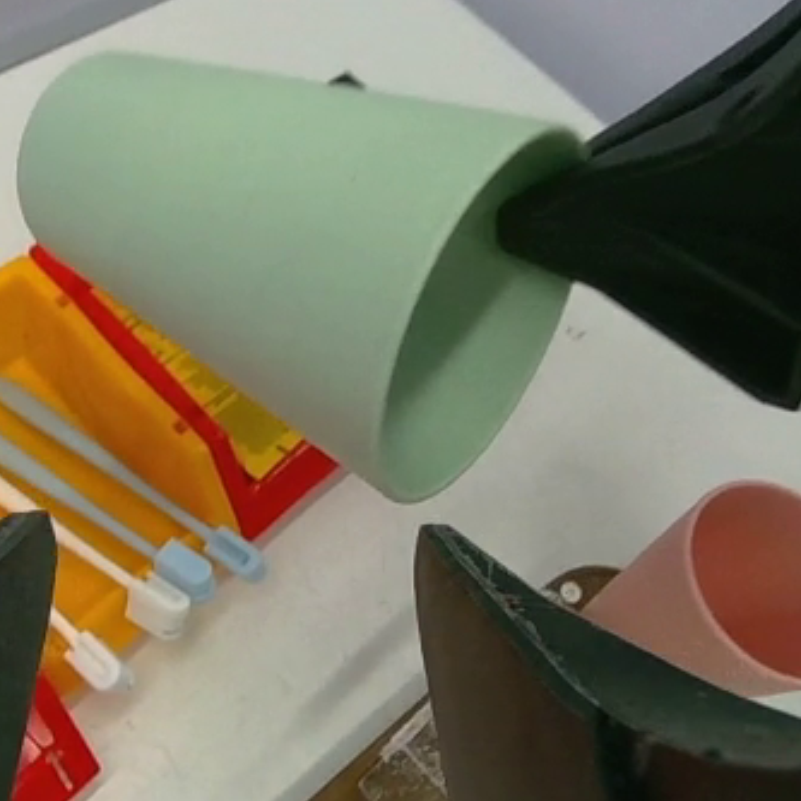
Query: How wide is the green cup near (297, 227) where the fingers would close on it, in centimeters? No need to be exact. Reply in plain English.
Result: From the image, the width of the green cup near (297, 227) is estimated at 7 centimeters.
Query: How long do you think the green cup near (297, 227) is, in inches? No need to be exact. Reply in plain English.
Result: Along its longest axis, the green cup near (297, 227) measures 6 inches.
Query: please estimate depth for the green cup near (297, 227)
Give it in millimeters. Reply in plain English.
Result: The camera is separated from the green cup near (297, 227) by 188 millimeters.
